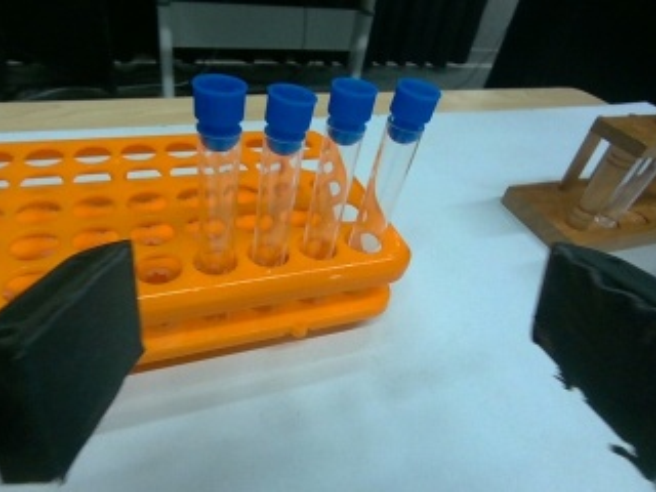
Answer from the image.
Which would the camera see as farther away: the surface at (575, 197) or the surface at (466, 322)? -> surface at (575, 197)
Looking at this photo, is the surface at (607, 447) or the surface at (148, 105) farther from where the picture was taken? -> surface at (148, 105)
dist the surface at (228, 234) to the surface at (575, 197), in m? Round it. Leave out the unit. -> 0.28
Compute the depth difference, the surface at (191, 339) minus the surface at (208, 78). I need it in m. Round it. Leave out the unit. -> 0.05
